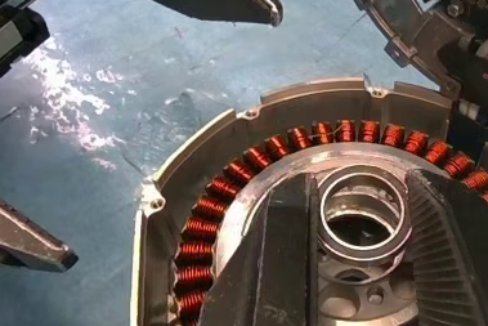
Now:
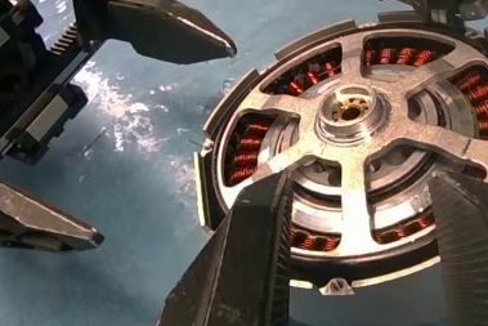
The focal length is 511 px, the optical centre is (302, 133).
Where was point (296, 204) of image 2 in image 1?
out of view
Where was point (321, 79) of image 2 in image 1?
[311, 143]
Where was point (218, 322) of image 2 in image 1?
on the gripper
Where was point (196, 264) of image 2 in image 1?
on the gripper
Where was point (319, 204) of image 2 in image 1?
out of view
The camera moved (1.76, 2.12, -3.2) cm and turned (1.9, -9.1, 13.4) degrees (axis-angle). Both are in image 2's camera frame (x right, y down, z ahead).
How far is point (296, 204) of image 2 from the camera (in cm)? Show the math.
In image 1: out of view, so can't triangulate
Depth ≈ 12.3 cm
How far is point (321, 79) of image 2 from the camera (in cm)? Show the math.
In image 1: (311, 143)
Lens distortion: small
With the camera's turn undone = (311, 143) rotated by (-1.9, 9.1, -13.4) degrees = (397, 148)
Disparity in x = 397 − 321 = 76 px
Pixels from centre = 397 − 302 = 95 px
Depth = (focal length × move right − pixels from centre × move ahead) / disparity = (511 × 1.76 − 95 × (-3.2)) / 76 = (899.36 − (-304)) / 76 = 1203.36 / 76 = 15.8 cm
